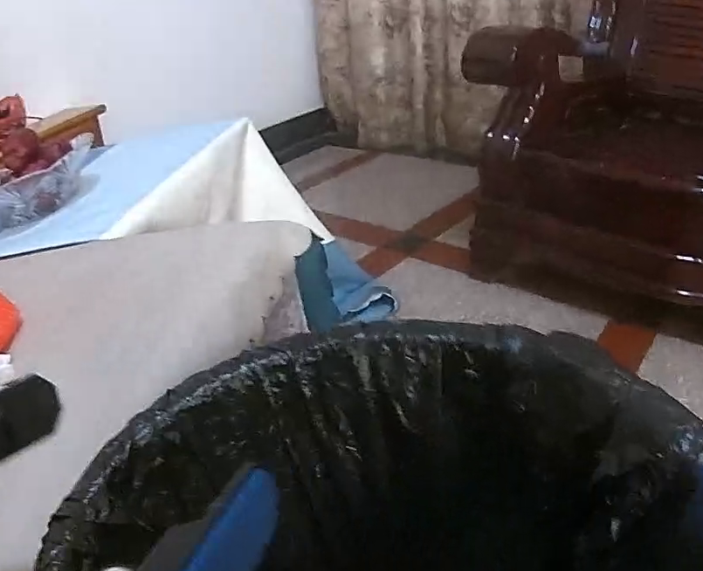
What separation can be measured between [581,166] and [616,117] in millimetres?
501

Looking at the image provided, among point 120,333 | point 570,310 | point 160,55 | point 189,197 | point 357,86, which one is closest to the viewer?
point 120,333

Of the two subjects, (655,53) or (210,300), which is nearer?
(210,300)

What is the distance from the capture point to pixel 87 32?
1.765m

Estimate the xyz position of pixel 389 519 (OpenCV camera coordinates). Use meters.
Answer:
(0.020, 0.157, 0.339)

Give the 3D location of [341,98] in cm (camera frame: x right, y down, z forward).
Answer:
(-8.5, -93.0, 258.6)

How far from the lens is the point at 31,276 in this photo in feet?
2.007

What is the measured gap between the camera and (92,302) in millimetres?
506

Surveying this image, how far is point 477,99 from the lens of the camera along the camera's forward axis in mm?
2034

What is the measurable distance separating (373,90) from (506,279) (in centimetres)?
139.1

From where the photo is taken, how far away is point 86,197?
33.49 inches

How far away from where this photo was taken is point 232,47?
89.79 inches

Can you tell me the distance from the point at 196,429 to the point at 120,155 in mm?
952

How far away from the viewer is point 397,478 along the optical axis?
0.329 metres

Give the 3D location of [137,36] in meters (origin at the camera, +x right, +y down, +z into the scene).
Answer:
(-0.939, -1.007, 1.932)

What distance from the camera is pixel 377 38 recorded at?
221.8 cm

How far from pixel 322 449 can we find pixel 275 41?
2.503 meters

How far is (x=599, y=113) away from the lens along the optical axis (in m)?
1.376

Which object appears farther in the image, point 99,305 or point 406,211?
point 406,211

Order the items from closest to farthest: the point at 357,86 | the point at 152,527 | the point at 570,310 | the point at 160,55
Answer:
the point at 152,527 < the point at 570,310 < the point at 160,55 < the point at 357,86

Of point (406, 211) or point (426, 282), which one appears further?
point (406, 211)

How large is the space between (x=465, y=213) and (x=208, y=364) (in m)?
1.427

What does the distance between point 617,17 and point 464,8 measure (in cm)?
72.0
